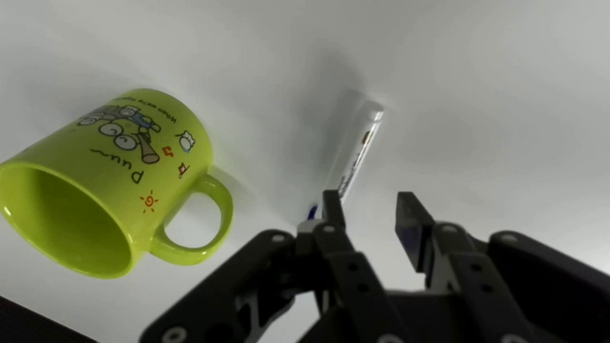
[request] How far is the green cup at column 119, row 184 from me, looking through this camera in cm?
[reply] ~18.4 centimeters
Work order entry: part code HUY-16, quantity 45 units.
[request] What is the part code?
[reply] HUY-16
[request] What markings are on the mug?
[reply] Cartoon drawings and some lettering
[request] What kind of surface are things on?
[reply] A smooth white surface
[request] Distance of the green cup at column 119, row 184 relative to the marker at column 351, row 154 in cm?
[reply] ~14.0 centimeters
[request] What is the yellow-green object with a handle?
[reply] A mug
